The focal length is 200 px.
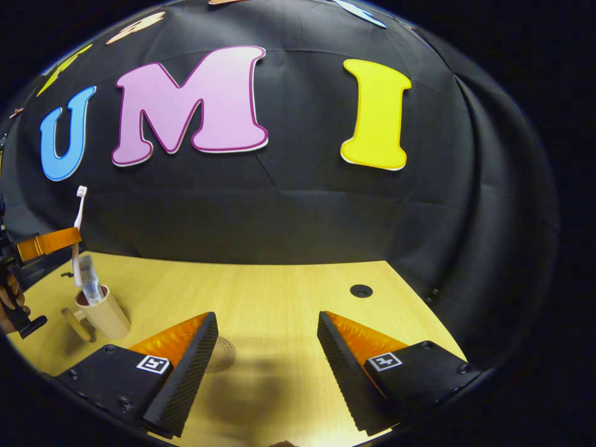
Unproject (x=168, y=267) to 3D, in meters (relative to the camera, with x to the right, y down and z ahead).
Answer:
(-0.362, 0.144, 0.468)

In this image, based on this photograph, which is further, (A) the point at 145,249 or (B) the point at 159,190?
(A) the point at 145,249

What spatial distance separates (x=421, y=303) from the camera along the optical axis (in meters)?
0.354

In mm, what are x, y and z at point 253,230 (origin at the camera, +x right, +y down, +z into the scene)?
(-105, 19, 468)

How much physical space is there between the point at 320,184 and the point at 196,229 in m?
0.319

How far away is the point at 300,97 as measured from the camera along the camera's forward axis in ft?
1.081

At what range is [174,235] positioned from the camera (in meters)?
0.448

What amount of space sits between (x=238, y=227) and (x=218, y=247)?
9.1 cm

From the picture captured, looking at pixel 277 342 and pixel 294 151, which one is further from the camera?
pixel 294 151

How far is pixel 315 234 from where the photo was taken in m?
0.492

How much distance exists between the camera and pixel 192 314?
0.311m

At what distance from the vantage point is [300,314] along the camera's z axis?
348mm

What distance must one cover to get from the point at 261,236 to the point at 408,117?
500mm

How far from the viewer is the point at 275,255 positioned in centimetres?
51.3

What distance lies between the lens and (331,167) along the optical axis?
411 mm

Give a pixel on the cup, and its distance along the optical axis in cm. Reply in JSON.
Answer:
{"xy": [105, 315], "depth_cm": 16.9}

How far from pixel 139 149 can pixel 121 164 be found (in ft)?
0.231

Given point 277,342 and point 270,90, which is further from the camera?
point 270,90
